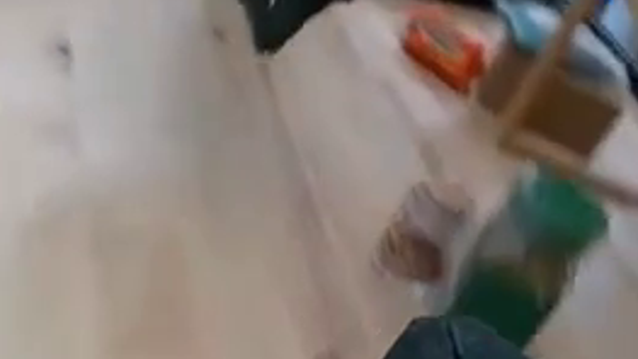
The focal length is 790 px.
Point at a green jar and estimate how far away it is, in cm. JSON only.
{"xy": [534, 241], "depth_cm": 32.7}
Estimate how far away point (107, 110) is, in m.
0.432
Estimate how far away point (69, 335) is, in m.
0.315
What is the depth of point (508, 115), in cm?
57.9
